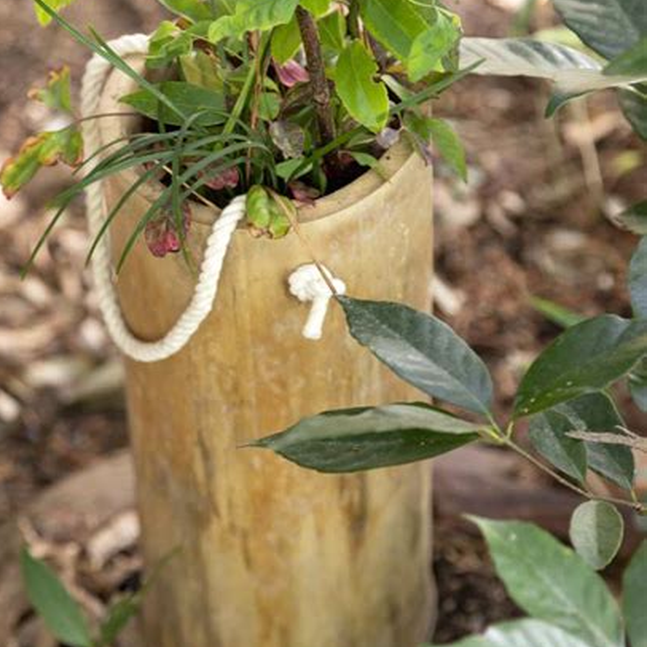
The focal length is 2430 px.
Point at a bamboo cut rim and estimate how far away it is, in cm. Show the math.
Pixel: (207, 212)
Opposite edges: (102, 133), (376, 190)
Apparent span = √((376 - 102)² + (190 - 133)²) = 280 px
Real span ≈ 11.8 cm
Distance = focal length · real span / apparent span = 2430 · 11.8 / 280 = 102.4 cm
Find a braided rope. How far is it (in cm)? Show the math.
Pixel: (104, 244)
Opposite edges: (110, 43), (174, 352)
Apparent span = √((174 - 110)² + (352 - 43)²) = 316 px
Real span ≈ 13.9 cm
Distance = focal length · real span / apparent span = 2430 · 13.9 / 316 = 106.9 cm
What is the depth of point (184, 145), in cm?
101.3
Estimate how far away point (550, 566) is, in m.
0.86
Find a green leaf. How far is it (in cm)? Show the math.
Pixel: (370, 437)
Opposite edges: (254, 445), (475, 429)
Apparent span = √((475 - 254)² + (445 - 429)²) = 222 px
Real span ≈ 8.3 cm
Distance = focal length · real span / apparent span = 2430 · 8.3 / 222 = 90.9 cm
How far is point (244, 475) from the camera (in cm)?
110.3
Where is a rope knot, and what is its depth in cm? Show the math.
Pixel: (314, 295)
Opposite edges: (311, 263), (316, 338)
Apparent span = √((316 - 311)² + (338 - 263)²) = 75 px
Real span ≈ 3.1 cm
Distance = focal length · real span / apparent span = 2430 · 3.1 / 75 = 100.4 cm
